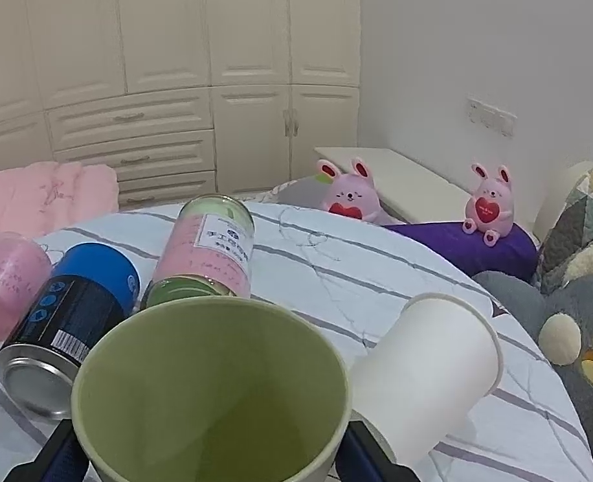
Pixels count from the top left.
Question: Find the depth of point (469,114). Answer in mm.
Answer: 1347 millimetres

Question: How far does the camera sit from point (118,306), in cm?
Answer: 22.9 centimetres

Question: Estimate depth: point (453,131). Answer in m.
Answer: 1.454 metres

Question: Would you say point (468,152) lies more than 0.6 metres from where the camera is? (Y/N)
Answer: Y

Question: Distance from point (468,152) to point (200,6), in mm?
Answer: 1317 millimetres

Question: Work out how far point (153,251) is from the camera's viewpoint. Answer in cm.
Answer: 36.4 centimetres

